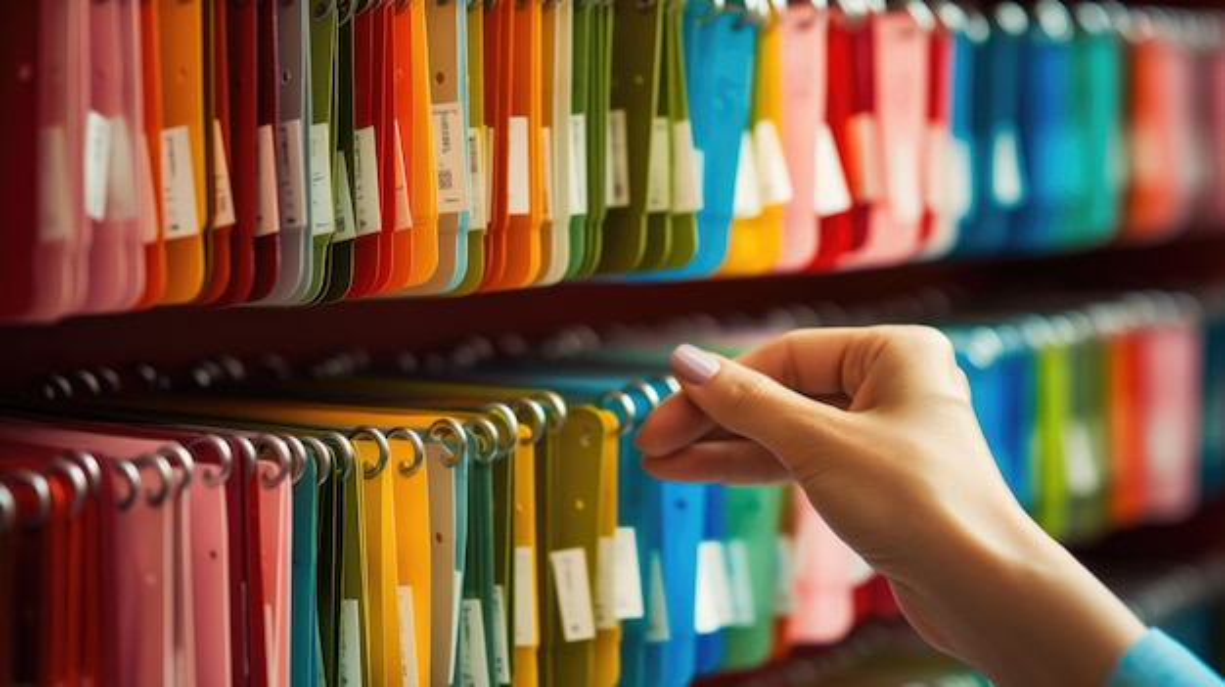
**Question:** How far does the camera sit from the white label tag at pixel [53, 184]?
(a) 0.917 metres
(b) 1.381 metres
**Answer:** (a)

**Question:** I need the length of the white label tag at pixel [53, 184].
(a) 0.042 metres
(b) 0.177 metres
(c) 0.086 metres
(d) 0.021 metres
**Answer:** (a)

